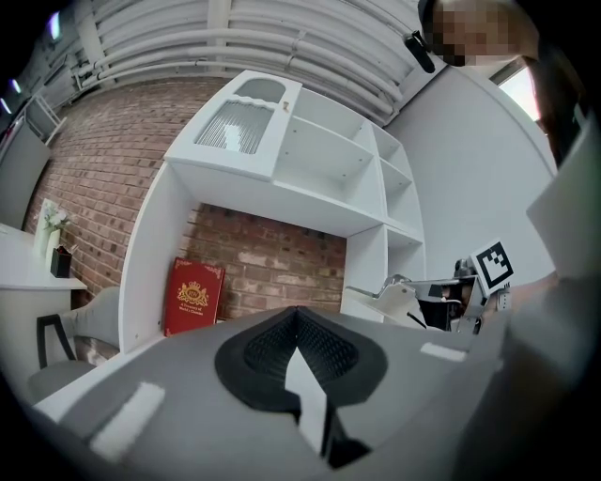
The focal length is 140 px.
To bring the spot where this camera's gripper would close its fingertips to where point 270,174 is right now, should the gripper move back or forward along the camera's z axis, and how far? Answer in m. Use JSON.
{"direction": "forward", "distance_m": 0.217}

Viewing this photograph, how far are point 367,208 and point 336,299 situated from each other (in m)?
0.464

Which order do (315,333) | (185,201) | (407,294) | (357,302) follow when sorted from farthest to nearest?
(357,302) → (185,201) → (407,294) → (315,333)

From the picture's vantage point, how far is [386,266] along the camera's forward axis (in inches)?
16.40

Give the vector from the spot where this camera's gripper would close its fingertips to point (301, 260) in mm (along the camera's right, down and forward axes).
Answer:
(11, 51, 548)

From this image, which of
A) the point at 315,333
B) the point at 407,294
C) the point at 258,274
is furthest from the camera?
the point at 258,274

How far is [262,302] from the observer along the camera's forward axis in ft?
1.852

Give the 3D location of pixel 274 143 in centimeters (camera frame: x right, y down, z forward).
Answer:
(-6.5, -26.9, 35.3)

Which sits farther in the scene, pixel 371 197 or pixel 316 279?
pixel 316 279

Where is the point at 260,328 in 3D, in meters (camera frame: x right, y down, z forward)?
(-0.022, 0.053, 0.074)

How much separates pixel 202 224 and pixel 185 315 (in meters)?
0.367

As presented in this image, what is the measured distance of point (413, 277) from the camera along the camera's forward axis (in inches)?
20.78

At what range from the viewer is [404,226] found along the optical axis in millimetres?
486

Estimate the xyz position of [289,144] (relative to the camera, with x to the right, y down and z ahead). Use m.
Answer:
(-0.036, -0.419, 0.560)

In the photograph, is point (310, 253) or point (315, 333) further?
point (310, 253)

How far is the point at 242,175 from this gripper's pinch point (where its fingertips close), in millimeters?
334

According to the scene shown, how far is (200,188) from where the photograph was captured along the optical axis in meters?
0.397

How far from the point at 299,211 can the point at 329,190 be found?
32.6cm

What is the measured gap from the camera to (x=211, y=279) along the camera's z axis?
403mm

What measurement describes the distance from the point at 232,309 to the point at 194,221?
0.411m

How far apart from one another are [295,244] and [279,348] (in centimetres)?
58.4

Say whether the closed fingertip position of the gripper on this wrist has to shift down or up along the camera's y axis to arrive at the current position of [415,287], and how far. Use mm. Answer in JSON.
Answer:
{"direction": "down", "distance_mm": 25}

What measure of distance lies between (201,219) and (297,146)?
1.748 feet

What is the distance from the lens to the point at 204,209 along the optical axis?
0.561 m

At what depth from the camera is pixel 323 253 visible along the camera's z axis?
2.307ft

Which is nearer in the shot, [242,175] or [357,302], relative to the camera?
[242,175]

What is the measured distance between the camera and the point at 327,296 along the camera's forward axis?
662 millimetres
